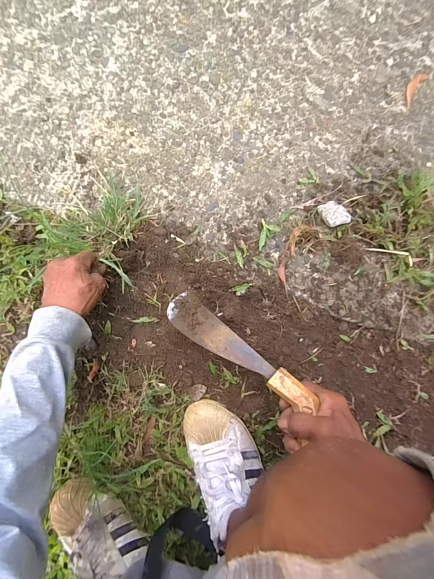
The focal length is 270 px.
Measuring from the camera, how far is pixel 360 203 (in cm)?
46.1

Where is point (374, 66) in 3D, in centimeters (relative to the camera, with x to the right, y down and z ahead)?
(29.2, -41.2, 49.4)

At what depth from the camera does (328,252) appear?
47.1cm

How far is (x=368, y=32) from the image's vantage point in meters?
0.497

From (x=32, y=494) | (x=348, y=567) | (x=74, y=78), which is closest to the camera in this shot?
(x=348, y=567)

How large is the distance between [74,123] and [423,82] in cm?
64.8

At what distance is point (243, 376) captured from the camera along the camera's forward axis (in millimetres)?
459

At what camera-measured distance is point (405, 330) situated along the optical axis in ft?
1.522

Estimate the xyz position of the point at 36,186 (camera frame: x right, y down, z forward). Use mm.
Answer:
(-337, -192, 497)

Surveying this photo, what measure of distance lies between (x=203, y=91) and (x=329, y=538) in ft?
2.023

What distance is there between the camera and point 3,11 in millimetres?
531

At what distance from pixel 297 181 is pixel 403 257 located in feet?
0.731

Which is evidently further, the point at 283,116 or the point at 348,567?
the point at 283,116

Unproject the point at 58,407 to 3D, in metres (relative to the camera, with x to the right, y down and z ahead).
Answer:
(-0.183, 0.136, 0.307)

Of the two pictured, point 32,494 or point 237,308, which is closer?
point 32,494

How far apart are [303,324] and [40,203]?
0.527 m

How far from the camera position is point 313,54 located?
1.636ft

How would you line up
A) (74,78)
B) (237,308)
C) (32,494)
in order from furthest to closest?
1. (74,78)
2. (237,308)
3. (32,494)

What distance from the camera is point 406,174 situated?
474 millimetres

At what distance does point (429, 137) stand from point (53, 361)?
0.701 meters

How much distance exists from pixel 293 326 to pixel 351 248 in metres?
0.166

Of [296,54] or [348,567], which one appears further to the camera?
[296,54]

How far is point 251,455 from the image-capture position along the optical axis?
0.422 metres
